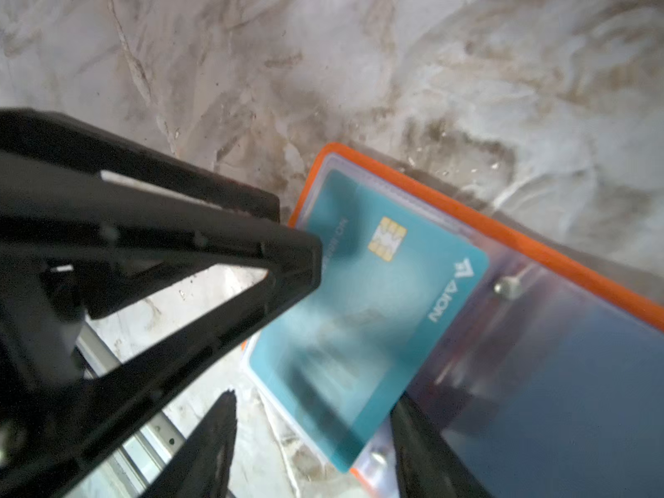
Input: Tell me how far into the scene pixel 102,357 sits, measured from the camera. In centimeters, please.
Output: ~20.0 centimeters
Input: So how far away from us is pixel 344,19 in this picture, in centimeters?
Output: ~9.9 centimeters
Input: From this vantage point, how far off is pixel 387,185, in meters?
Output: ~0.087 meters
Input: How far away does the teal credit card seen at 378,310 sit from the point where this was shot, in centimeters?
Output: ~8.8 centimeters
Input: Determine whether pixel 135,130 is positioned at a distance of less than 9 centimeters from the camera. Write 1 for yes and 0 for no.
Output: 0
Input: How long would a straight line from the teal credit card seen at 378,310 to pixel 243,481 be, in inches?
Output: ~5.1 inches
